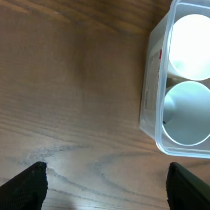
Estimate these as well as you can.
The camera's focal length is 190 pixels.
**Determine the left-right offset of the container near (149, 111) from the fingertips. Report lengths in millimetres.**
right: 59 millimetres

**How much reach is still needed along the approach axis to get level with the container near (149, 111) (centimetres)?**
about 14.7 centimetres

